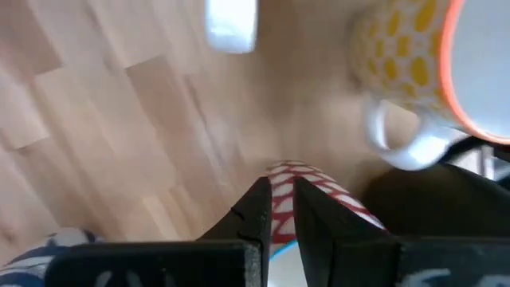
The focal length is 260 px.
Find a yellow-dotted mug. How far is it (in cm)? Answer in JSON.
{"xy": [429, 51], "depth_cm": 9.4}
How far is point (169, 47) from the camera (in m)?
0.220
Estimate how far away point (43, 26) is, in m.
0.206
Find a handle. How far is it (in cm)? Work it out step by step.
Location: (231, 14)
Edges: (205, 26), (256, 26)
Size in the image = 256 − 205 = 51 px
Real size ≈ 1.8 cm
Distance = focal length × real size ÷ size in the image = 260 × 1.8 ÷ 51 = 9.2 cm
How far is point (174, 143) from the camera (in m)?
0.246
